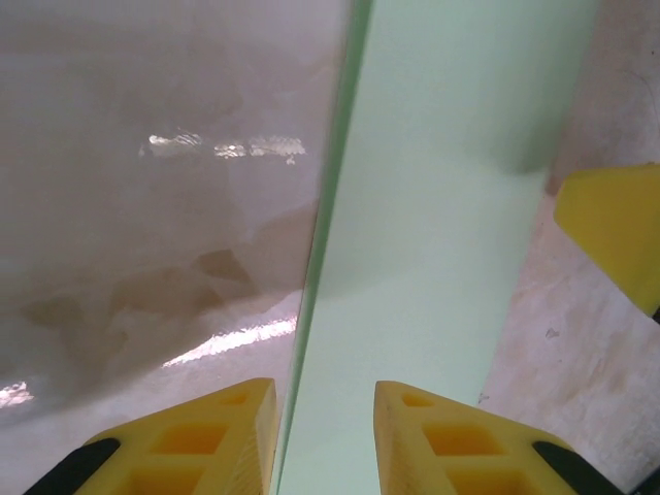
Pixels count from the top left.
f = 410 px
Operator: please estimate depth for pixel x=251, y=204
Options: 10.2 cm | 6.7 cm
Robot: 10.2 cm
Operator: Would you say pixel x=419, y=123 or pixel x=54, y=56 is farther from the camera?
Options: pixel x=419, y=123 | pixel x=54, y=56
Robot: pixel x=419, y=123
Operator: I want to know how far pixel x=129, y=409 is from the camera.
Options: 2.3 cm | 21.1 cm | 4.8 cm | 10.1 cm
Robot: 10.1 cm
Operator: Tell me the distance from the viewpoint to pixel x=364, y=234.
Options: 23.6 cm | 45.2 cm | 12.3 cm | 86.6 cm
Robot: 12.3 cm
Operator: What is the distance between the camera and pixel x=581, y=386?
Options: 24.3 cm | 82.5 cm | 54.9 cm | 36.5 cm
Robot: 24.3 cm
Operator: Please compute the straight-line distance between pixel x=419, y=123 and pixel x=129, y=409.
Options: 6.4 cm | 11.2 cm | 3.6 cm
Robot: 11.2 cm
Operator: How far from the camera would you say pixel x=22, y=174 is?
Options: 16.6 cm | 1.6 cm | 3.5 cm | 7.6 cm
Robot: 7.6 cm
